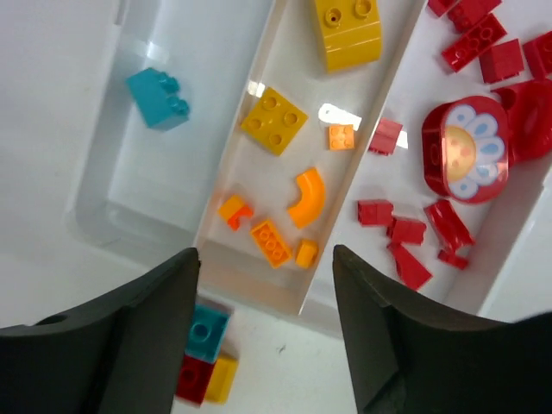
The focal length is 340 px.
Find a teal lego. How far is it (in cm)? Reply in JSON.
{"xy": [153, 90], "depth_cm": 20.1}
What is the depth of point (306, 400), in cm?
28.1
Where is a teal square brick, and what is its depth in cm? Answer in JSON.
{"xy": [210, 323], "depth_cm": 23.3}
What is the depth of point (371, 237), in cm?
24.2
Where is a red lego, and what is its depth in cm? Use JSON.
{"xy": [487, 32], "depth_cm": 19.9}
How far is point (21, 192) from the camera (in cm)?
26.3
